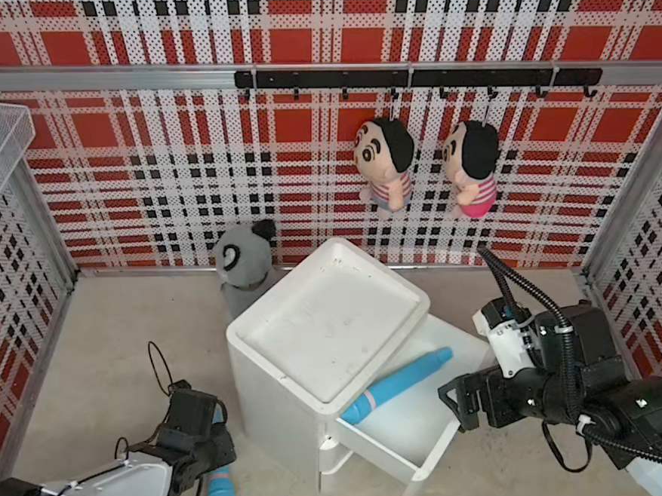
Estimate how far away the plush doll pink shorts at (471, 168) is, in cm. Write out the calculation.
Edge pixels: (471, 120), (471, 215)
Physical span ~ 16.3 cm
Span in pixels = 215 - 120 = 95 px
Focal length ~ 550 px
Distance = focal length * physical span / span in pixels = 550 * 16.3 / 95 = 94.4 cm
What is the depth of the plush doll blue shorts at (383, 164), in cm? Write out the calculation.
Edge pixels: (383, 116), (383, 212)
Physical span ~ 16.4 cm
Span in pixels = 212 - 116 = 96 px
Distance = focal length * physical span / span in pixels = 550 * 16.4 / 96 = 94.0 cm
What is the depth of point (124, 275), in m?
1.274
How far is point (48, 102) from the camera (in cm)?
96.4
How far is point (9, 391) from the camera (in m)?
1.046
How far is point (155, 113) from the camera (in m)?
0.983
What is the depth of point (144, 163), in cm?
107.5
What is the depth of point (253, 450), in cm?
95.2
